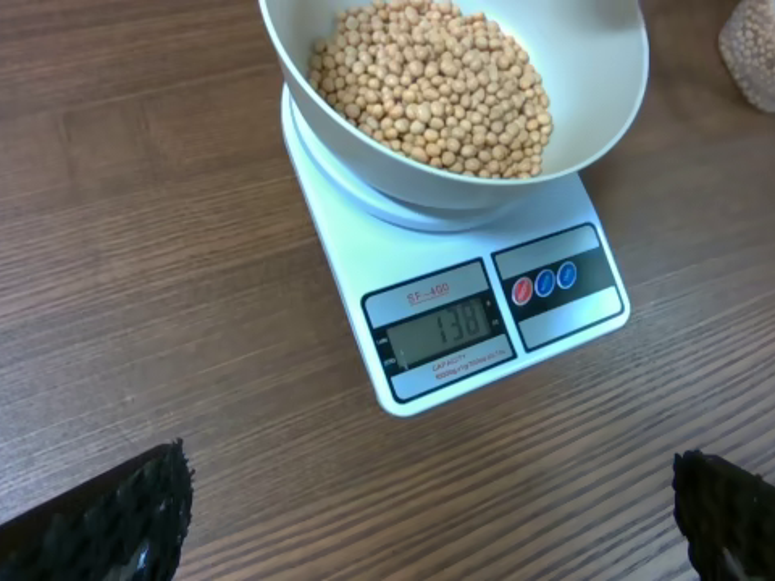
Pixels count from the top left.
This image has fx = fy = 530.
distance gripper fingertips→the display?
Answer: 167 mm
does the white bowl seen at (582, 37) fall within 400 mm of gripper tips
Answer: Yep
Would a 100 mm advance of the TCP along its approach vector fall short of the white scale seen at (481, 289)?
Answer: Yep
Which side of the fingers is the white scale on, and how far over?
Answer: 19 mm to the right
